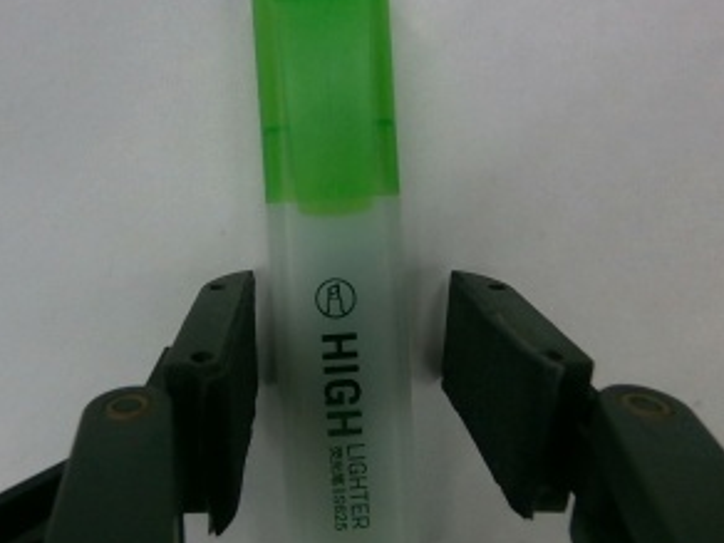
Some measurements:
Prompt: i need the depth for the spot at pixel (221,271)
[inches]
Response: 4.4 inches

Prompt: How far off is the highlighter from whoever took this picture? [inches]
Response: 3.5 inches

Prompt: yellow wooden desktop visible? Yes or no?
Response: no

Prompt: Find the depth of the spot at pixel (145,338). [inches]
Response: 4.3 inches

